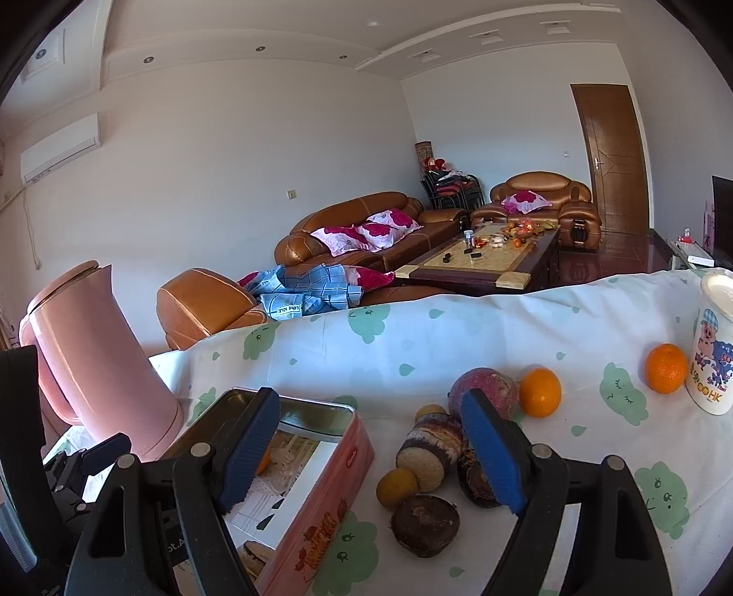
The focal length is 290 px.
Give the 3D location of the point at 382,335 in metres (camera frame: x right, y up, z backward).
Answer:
(0.016, -0.036, -0.272)

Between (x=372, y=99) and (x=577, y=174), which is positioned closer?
(x=577, y=174)

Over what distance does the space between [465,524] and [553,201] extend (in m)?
3.59

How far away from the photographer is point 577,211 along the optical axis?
231.8 centimetres

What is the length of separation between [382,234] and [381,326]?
7.921ft

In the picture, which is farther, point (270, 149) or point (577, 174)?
point (577, 174)

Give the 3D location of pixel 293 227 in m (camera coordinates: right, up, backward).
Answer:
(-0.738, 0.722, -2.780)

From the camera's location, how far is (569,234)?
237.7 centimetres

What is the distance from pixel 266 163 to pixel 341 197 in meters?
0.99

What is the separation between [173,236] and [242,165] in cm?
92.8

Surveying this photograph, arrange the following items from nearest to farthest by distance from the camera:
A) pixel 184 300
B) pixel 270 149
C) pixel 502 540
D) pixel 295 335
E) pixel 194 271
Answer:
pixel 502 540, pixel 295 335, pixel 184 300, pixel 194 271, pixel 270 149

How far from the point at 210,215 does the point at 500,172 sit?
12.171 ft

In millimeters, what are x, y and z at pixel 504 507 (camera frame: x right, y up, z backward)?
(87, -130, -127)

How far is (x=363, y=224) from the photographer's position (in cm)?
283.9

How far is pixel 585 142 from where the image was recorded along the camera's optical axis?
251.6cm

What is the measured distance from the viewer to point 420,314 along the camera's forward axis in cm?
26.9

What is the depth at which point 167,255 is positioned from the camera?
1923 millimetres

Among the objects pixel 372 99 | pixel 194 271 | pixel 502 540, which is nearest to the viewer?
pixel 502 540

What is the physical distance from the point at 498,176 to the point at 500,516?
433.1 cm

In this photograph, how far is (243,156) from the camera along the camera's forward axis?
2.31 m

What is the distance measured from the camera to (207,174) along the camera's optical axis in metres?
2.08

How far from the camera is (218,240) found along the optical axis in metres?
2.25

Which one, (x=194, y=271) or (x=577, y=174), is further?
(x=577, y=174)
